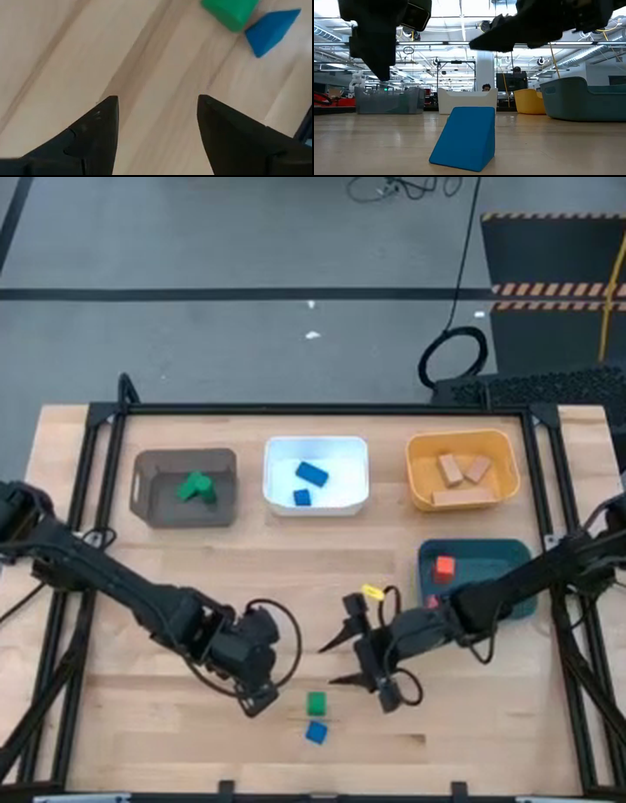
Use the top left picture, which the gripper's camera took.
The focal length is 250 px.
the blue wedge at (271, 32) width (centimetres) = 2.4
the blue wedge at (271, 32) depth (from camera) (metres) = 0.183
